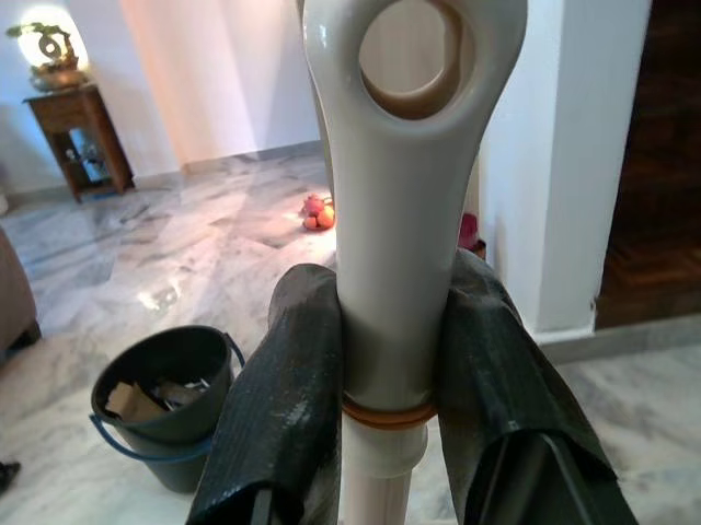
**Given the spot at 556,311 and the spot at 374,284, return the one closer to the camera. Return JSON.**
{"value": "spot at 374,284"}

**Given the spot at 607,102 and the spot at 377,372, return the one closer to the camera. Return JSON.**
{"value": "spot at 377,372"}

**Given the spot at 679,345 and the spot at 393,138, return the one closer to the camera. Return JSON.**
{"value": "spot at 393,138"}

**Is the spot at 413,438 in excess of 3 inches from the lens? Return JSON.**
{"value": true}

**How far would I have to move to get from the spot at 374,284 to the spot at 393,138 in a straight line? Measure in inches. Return JSON.**
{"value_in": 1.0}

**Report the point-to-point distance between the spot at 413,438 and the spot at 556,311. Measure in inches. Return JSON.**
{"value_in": 40.4}

